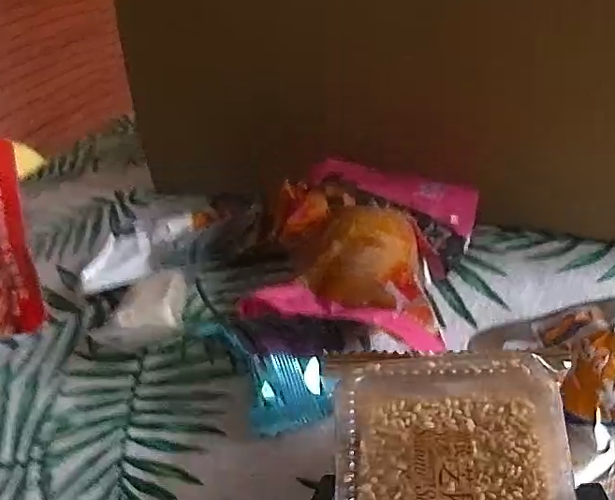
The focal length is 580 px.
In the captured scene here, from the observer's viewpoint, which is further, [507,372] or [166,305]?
[166,305]

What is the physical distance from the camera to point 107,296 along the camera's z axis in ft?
0.817

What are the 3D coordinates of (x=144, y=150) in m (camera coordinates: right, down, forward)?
(-0.097, -0.059, 0.327)

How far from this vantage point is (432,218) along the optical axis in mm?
218

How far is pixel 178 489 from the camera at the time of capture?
5.91 inches

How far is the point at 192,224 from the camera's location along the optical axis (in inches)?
9.82

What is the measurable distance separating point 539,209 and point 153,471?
17.9 cm

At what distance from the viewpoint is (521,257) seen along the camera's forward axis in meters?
0.220

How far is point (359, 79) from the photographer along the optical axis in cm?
23.7

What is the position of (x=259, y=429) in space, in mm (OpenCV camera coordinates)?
(-15, 50, 158)

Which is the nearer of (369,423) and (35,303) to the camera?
(369,423)

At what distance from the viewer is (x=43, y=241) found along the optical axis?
1.040 ft

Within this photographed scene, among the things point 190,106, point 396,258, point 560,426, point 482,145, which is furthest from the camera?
point 190,106

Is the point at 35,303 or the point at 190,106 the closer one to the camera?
the point at 35,303

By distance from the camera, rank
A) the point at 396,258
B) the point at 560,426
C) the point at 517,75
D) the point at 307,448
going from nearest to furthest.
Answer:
1. the point at 560,426
2. the point at 307,448
3. the point at 396,258
4. the point at 517,75

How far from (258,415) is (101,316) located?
11.1 centimetres

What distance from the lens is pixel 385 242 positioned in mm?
179

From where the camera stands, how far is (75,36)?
96.5cm

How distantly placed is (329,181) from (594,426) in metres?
0.143

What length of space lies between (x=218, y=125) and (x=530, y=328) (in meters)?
0.186

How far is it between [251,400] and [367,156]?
0.439ft

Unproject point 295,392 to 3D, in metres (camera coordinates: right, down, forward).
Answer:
(-0.004, 0.040, 0.160)

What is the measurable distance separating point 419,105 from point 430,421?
0.497 ft
